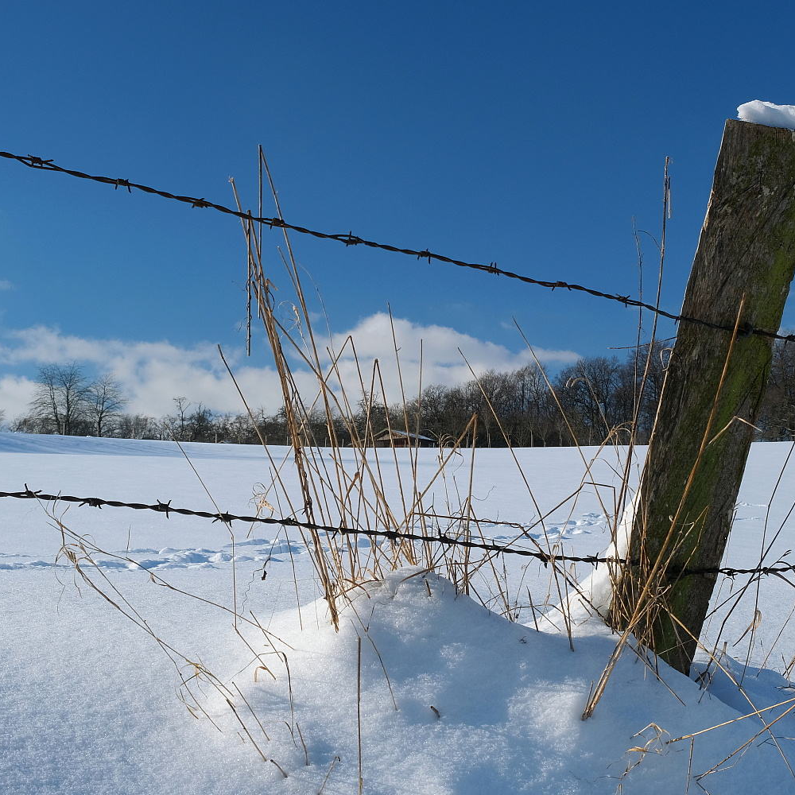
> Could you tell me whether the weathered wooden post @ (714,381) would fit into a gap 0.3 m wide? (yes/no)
Yes.
